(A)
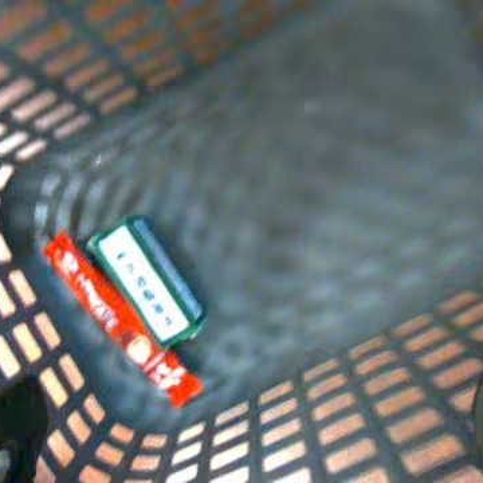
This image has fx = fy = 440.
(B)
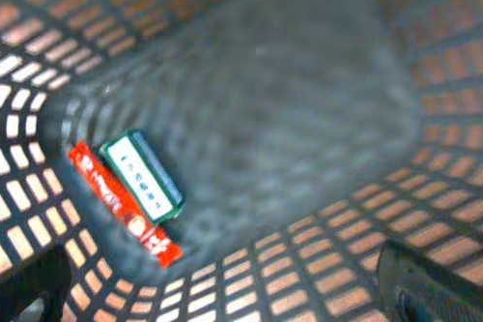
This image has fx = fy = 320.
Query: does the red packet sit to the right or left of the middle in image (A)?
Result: left
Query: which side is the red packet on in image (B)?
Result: left
